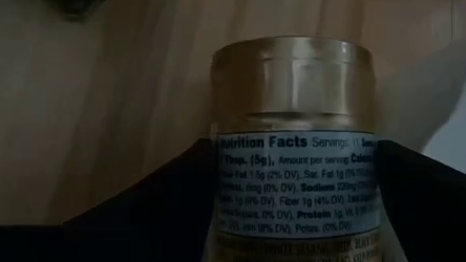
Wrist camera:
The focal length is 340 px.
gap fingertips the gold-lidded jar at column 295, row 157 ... 20 millimeters
